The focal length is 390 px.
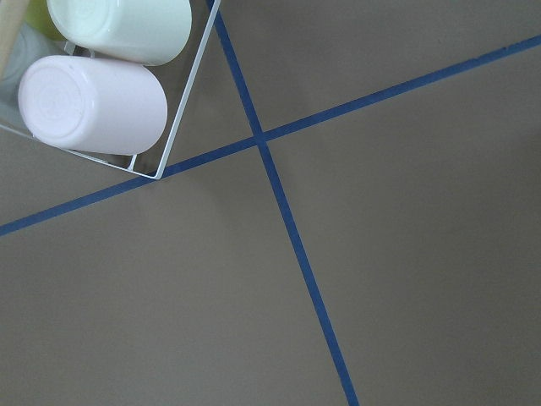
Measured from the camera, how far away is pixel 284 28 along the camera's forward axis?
1.321ft

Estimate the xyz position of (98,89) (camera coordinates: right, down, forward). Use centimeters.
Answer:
(-10.9, -7.3, 24.8)

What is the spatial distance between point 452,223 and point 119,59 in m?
0.336

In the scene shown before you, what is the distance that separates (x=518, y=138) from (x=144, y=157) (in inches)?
14.89

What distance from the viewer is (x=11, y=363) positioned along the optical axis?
39.9 cm

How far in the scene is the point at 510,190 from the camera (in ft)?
1.287

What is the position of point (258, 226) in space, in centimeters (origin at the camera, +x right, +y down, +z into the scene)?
(-1.3, 2.1, 39.8)

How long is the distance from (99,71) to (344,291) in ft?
0.947

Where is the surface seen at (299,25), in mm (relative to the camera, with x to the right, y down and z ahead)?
(29, -184, 402)

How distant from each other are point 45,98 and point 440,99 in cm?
35.0

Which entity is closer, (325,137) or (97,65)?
(97,65)

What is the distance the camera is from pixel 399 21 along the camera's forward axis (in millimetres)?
400

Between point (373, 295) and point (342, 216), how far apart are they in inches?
3.34

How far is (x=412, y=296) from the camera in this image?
0.392 metres

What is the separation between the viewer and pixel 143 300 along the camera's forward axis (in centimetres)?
39.8

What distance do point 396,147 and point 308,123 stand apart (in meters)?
0.092

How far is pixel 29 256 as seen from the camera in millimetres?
402

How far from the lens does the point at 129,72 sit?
28.4cm

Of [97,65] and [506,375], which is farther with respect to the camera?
[506,375]

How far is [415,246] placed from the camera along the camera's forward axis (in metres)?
0.393
